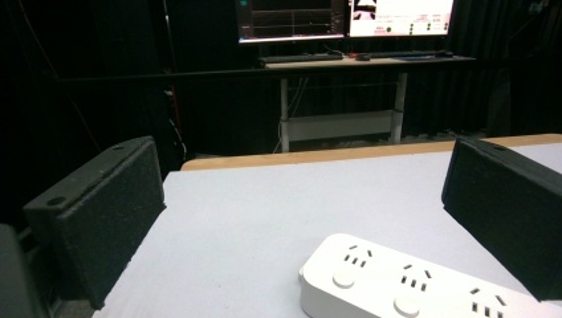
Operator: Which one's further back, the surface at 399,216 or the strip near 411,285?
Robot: surface at 399,216
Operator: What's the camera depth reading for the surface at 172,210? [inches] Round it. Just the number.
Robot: 14
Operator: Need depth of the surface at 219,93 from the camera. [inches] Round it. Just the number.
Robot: 84
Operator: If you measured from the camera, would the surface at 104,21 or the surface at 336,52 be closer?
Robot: surface at 104,21
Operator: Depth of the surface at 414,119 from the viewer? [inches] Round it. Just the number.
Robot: 97
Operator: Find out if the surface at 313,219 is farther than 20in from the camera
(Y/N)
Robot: N
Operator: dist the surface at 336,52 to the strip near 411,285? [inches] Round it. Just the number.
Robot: 71
